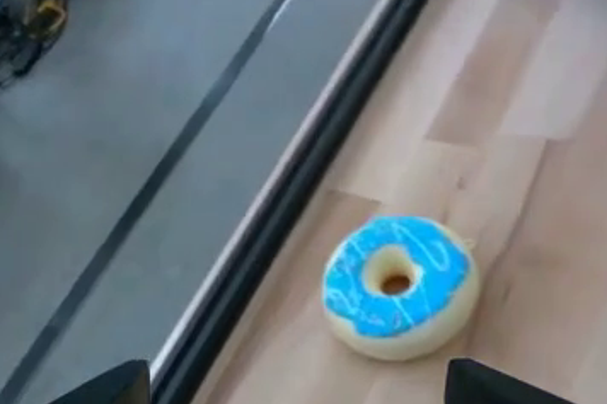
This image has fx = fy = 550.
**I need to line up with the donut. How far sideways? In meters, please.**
It comes to 0.075 m to the right.

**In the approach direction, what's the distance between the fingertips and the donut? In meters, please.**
Approx. 0.195 m.

